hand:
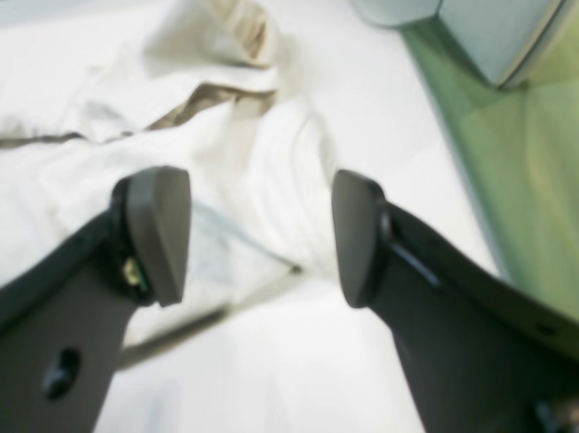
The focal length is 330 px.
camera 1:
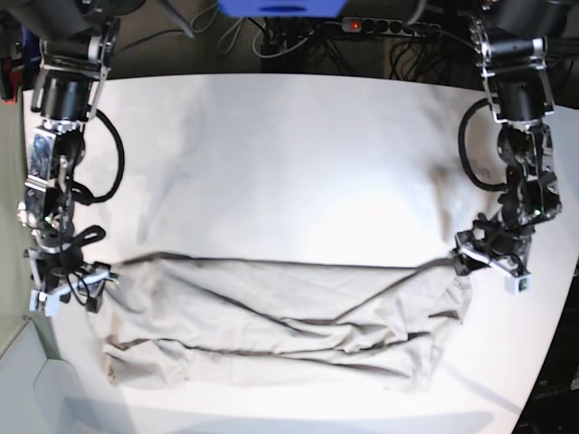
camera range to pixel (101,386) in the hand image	7.5 cm.
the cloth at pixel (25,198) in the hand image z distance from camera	24.1 cm.
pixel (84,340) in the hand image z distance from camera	6.9 cm.
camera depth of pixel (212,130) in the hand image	26.3 cm.
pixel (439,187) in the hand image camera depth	24.7 cm.
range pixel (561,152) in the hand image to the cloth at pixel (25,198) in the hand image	40.5 cm.
